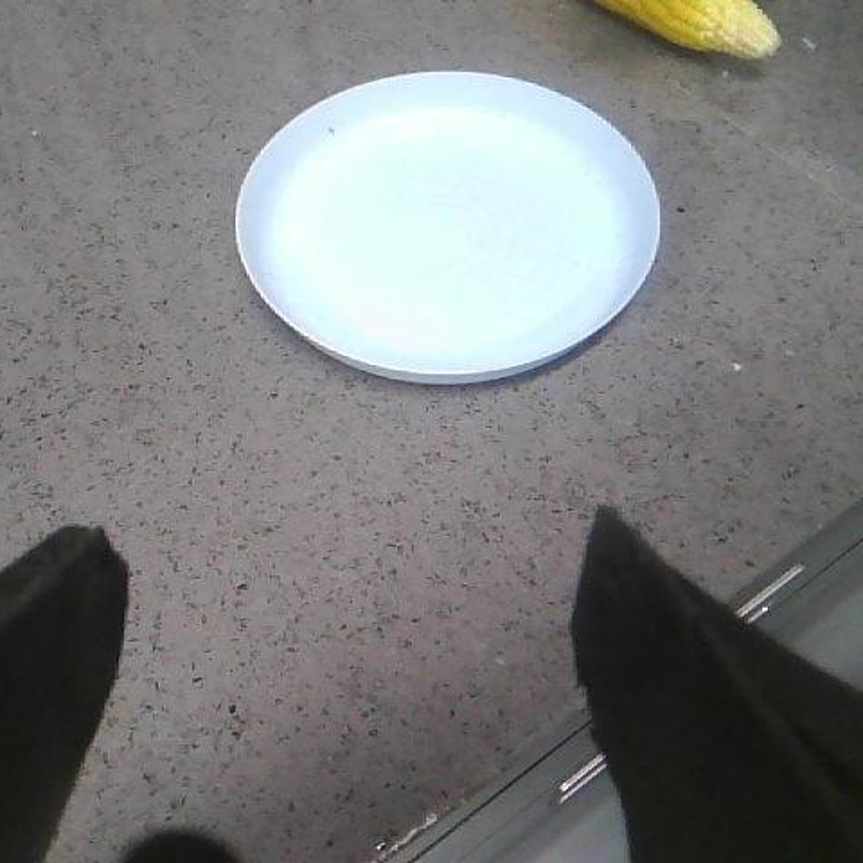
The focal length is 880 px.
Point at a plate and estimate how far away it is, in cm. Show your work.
Position in the image: (446, 227)
Edge pixels: (236, 229), (660, 229)
Apparent size = 660 - 236 = 424 px
True size ~ 18.2 cm
Distance from the camera = focal length * true size / apparent size = 880 * 18.2 / 424 = 37.8 cm
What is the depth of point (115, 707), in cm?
29.2
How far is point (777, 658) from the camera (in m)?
0.08
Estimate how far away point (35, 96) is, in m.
0.48
